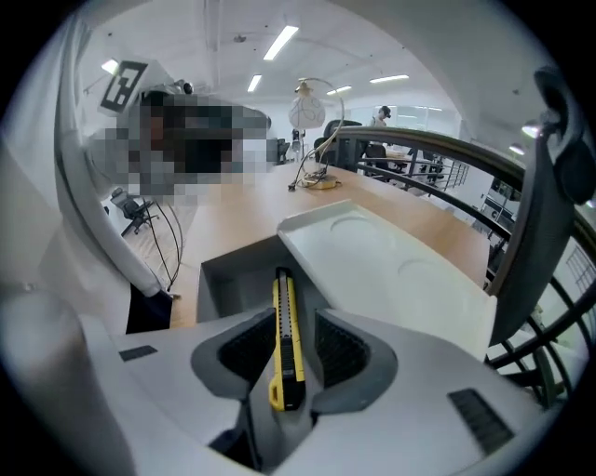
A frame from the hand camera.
Query: Need the farther of the open box at column 216, row 280 and the lid at column 391, row 265 from the camera.
a: the lid b: the open box
Result: b
Query: is pixel column 237, row 287 further away than 40 cm from cam
a: No b: Yes
Result: a
Query: Depth of pixel column 279, row 244 from the viewer?
a: 10.8 cm b: 20.2 cm
Result: b
